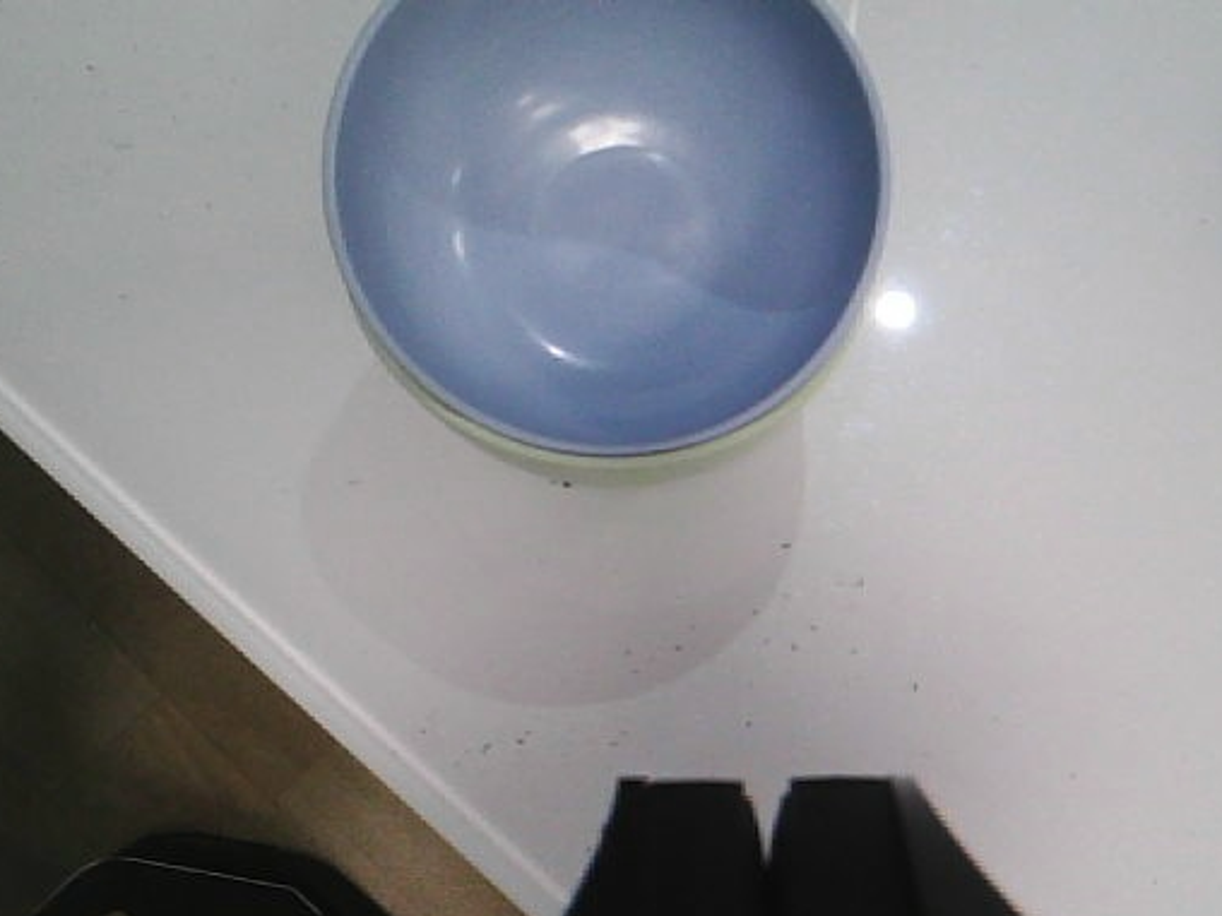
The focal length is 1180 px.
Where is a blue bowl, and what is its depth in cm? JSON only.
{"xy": [604, 210], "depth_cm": 34.1}
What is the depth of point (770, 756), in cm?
31.5
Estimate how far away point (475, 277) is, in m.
0.322
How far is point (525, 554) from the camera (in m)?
0.330
